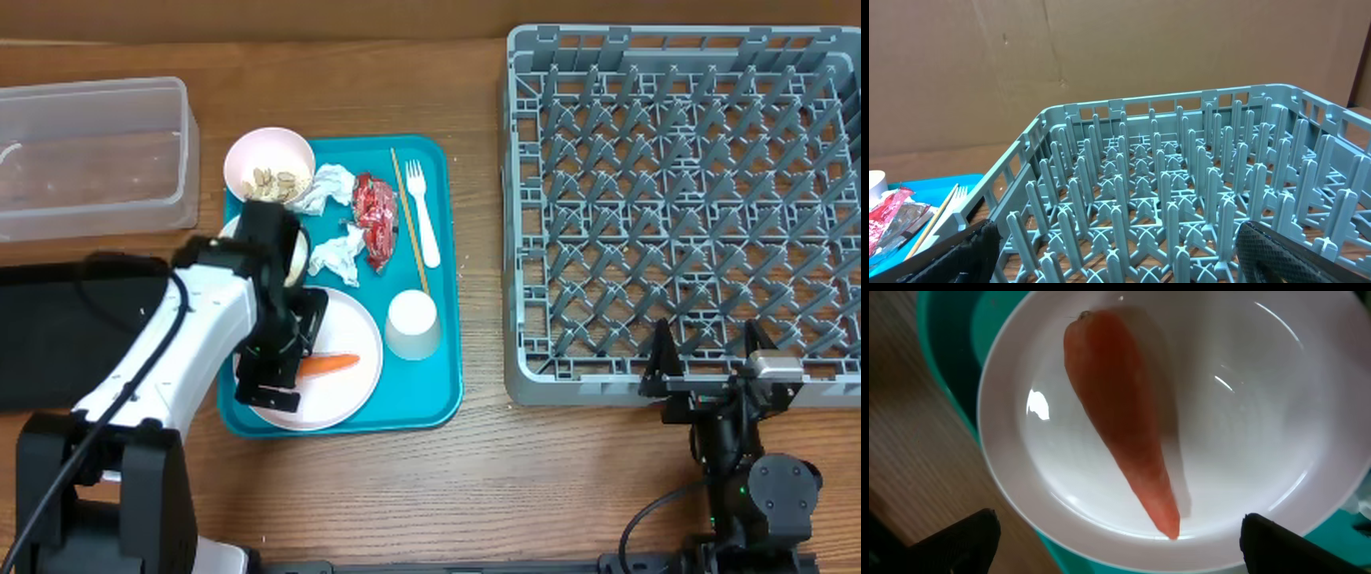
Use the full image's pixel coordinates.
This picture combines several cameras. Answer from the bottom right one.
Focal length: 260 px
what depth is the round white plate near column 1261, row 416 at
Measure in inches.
5.1 in
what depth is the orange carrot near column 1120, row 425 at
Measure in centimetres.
11.5 cm
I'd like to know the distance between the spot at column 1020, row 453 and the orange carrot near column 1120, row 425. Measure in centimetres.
6.8 cm
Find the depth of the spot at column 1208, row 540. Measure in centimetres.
16.9 cm
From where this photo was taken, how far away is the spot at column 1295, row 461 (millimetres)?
134 mm
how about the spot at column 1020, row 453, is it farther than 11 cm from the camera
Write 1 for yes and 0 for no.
1
